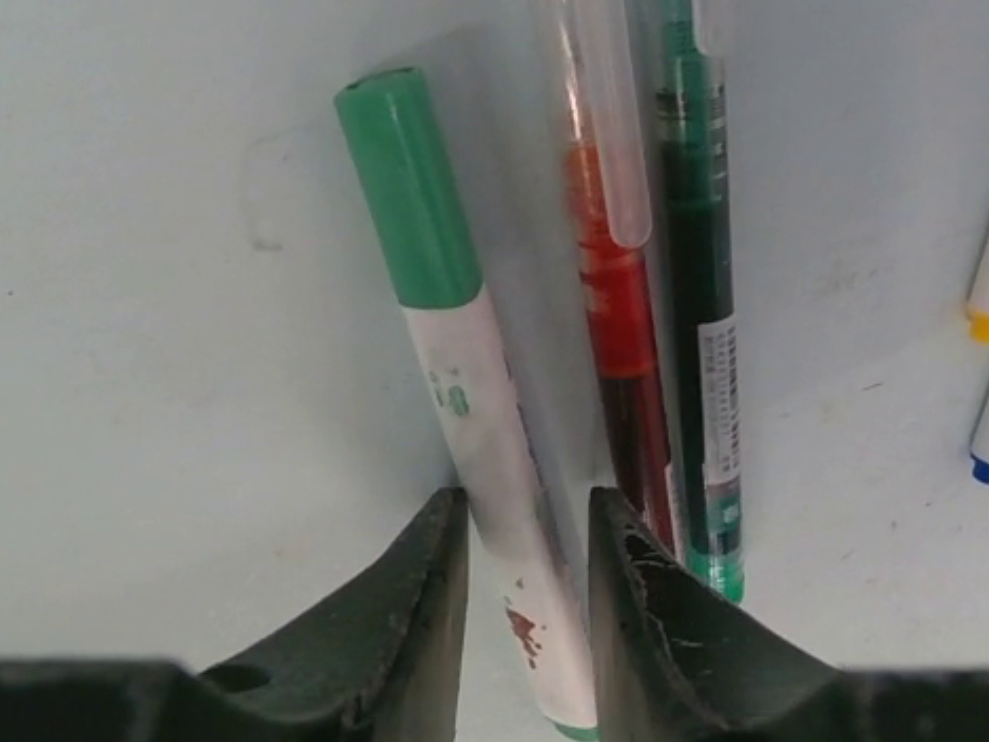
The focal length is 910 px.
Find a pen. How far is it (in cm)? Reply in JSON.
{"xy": [393, 142], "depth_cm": 11.4}
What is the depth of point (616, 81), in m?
0.125
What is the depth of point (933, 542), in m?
0.185
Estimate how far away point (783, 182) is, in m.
0.142
